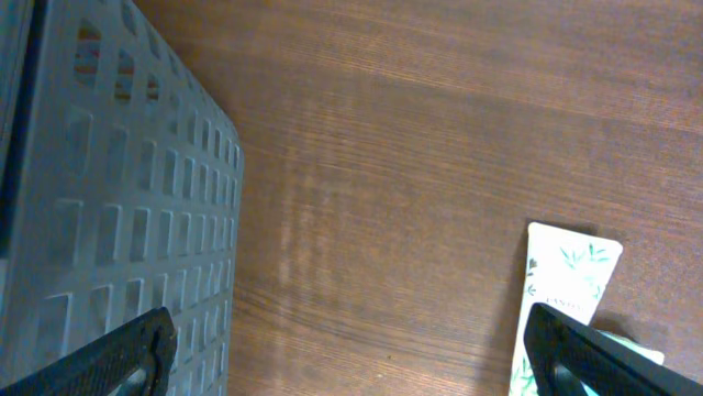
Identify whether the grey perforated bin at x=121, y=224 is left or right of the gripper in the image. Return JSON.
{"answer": "left"}
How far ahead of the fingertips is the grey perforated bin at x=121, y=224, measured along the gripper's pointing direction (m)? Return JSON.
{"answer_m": 0.072}
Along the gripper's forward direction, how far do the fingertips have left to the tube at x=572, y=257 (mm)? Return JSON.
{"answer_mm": 203}
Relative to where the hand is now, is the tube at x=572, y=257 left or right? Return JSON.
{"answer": "right"}
